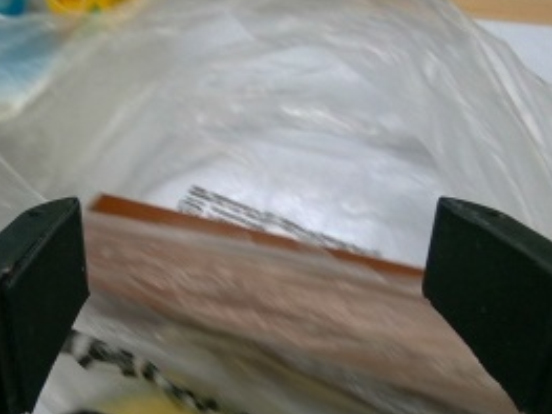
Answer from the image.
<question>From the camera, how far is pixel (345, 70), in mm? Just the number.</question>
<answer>283</answer>
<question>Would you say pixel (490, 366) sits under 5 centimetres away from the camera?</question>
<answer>no</answer>
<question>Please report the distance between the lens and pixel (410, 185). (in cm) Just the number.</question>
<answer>27.8</answer>
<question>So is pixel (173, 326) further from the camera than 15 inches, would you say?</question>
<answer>no</answer>
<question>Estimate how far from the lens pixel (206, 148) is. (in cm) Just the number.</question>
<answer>30.8</answer>
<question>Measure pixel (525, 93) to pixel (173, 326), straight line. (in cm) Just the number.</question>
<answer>17.3</answer>
